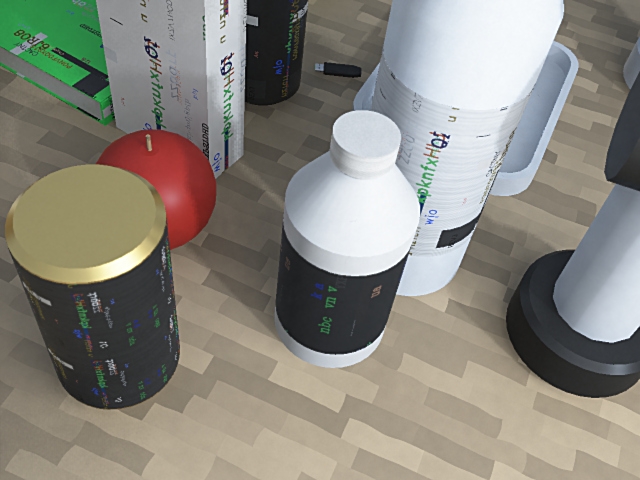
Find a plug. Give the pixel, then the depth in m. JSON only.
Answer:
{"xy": [339, 69], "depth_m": 0.567}

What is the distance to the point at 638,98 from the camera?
0.32m

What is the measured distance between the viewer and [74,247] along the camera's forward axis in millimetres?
291

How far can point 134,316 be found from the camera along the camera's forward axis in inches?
12.47

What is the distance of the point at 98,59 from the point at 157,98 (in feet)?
0.32

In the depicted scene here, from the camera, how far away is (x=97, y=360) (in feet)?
1.09

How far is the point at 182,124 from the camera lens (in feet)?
1.50

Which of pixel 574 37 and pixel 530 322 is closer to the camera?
pixel 530 322

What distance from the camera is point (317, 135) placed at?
52.5cm

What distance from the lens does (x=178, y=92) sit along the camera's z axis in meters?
0.44

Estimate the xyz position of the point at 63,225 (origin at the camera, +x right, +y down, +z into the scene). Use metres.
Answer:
(-0.106, -0.006, 0.297)

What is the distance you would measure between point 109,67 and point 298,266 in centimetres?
21.4

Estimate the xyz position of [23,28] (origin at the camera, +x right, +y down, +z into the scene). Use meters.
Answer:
(-0.222, -0.158, 0.536)

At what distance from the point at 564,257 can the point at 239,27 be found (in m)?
0.23

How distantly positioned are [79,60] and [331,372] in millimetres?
296

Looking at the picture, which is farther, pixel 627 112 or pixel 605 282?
pixel 605 282

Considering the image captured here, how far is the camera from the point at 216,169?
1.579ft

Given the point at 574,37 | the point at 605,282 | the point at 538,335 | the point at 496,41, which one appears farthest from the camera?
the point at 574,37
